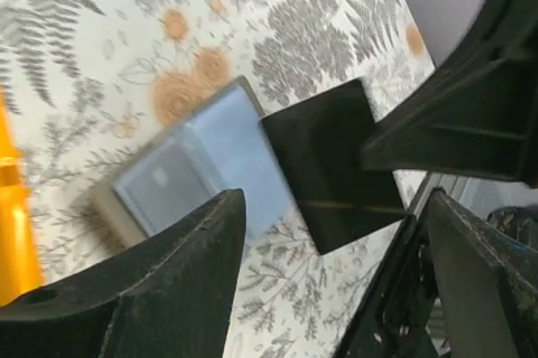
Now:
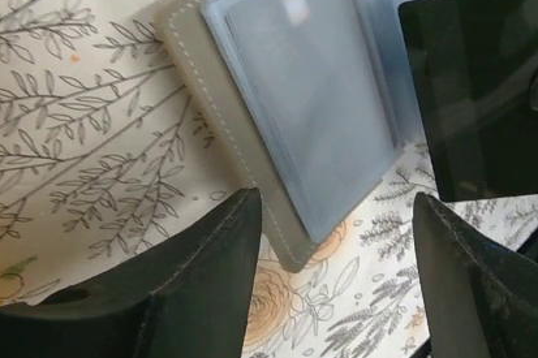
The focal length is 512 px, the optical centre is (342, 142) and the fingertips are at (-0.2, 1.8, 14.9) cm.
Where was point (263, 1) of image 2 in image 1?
[144, 178]
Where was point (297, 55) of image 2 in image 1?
[168, 203]
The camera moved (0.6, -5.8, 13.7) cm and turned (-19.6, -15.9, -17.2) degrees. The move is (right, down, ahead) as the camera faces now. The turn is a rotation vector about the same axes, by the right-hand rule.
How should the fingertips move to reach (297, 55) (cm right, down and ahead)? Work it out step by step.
Match in image 1: (168, 203)
Lens distortion: small
With the camera's turn undone = (168, 203) rotated by (19.6, 15.9, 17.2) degrees = (329, -4)
Shift in y = -4 - 55 = -59 px
Pixels from centre = -4 - 142 = -146 px
Depth = (focal length * move down - pixels from centre * move ahead) / shift = (512 * (-5.8) - (-146) * 13.7) / (-59) = (-2969.6 - (-2000.2)) / (-59) = -969.4 / (-59) = 16.4 cm
Right of the camera = (x - centre x) * depth / focal length = (297 - 342) * 16.4 / 512 = -1.4 cm
Down from the camera = (y - centre y) * depth / focal length = (55 - 142) * 16.4 / 512 = -2.8 cm
From the fingertips = (right, down, depth) - fingertips = (-1.4, -2.8, 16.4) - (-0.2, 1.8, 14.9) = (-1.2, -4.6, 1.5) cm
Between the fingers? no
